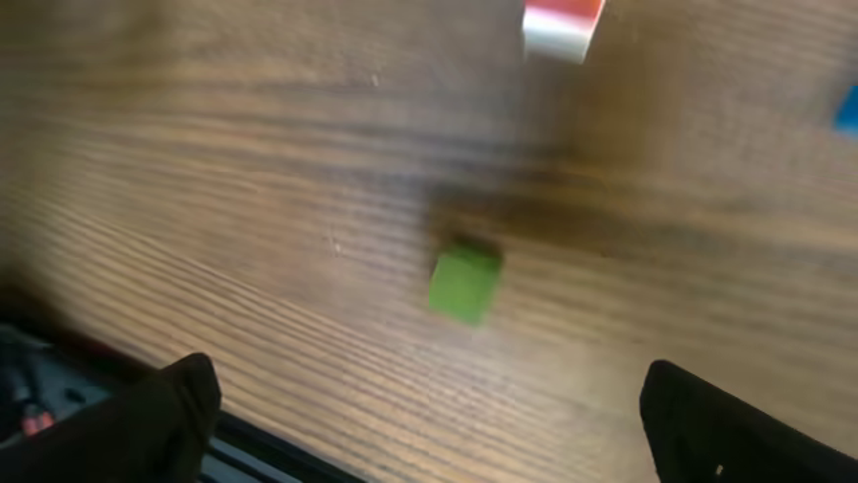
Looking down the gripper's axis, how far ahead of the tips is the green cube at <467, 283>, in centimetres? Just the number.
9.0
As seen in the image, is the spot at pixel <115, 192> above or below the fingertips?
above
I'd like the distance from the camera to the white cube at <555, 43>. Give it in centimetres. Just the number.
18.5
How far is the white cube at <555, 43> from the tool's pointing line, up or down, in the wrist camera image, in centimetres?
up by 6.2
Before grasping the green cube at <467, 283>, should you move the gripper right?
yes
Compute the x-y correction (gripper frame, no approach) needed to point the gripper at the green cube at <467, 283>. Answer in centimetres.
right by 1.6 / down by 3.3
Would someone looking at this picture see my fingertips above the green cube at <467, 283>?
no
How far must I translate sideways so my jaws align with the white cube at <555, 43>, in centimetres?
right by 5.2
